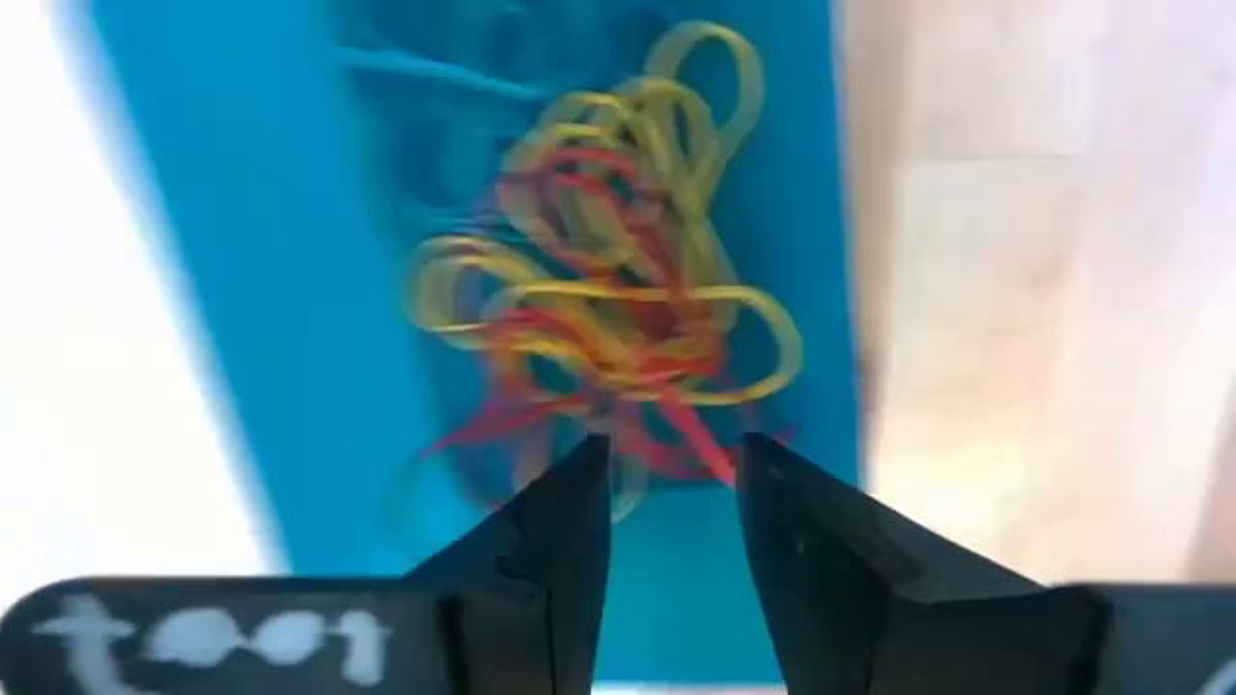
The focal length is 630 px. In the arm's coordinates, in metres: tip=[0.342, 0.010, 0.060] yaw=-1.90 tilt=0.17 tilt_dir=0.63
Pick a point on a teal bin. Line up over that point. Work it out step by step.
Teal bin: pixel (333, 114)
Going straight down, the gripper lands at: (691, 369)
Offset right in the image ≈ -0.097 m
Offset up in the image ≈ 0.066 m
Image right, in the arm's axes = (cos(yaw), sin(yaw)) = (cos(-1.90), sin(-1.90)) = (-0.323, -0.946)
Image up, in the arm's axes = (-sin(yaw), cos(yaw)) = (0.946, -0.323)
Move = offset right · image right + offset up · image up = -0.097 · (-0.323, -0.946) + 0.066 · (0.946, -0.323) = (0.094, 0.070) m
Goal = tip + move = (0.342, 0.010) + (0.094, 0.070) = (0.436, 0.080) m
Distance to move = √(0.094² + 0.070²) = 0.117 m
Lined up to begin with (within 0.02 m)? 0.117 ≥ 0.02, so no
